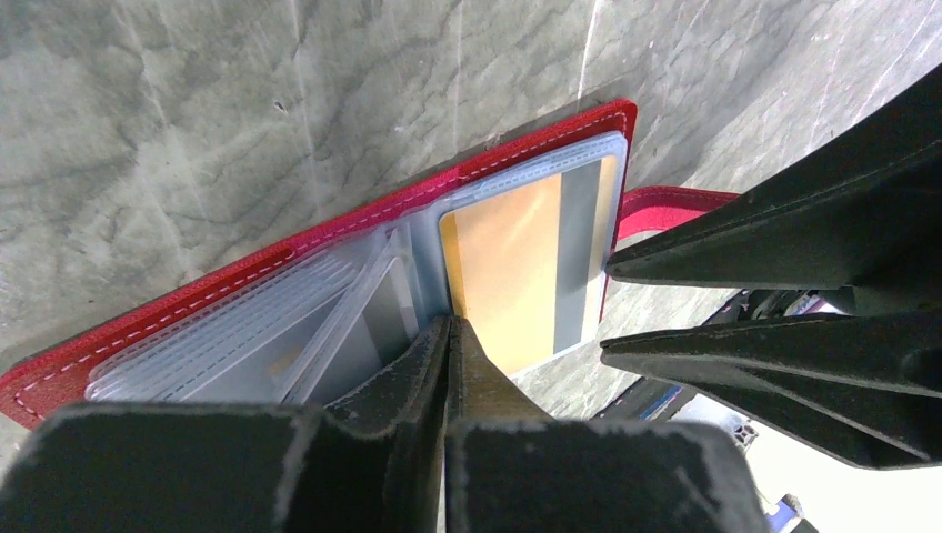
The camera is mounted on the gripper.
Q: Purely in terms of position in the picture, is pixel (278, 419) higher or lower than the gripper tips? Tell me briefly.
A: Pixel (278, 419) is lower in the picture.
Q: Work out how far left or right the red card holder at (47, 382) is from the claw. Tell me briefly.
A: 2.9 in to the left, more or less.
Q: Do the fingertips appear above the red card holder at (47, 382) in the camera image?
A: Yes.
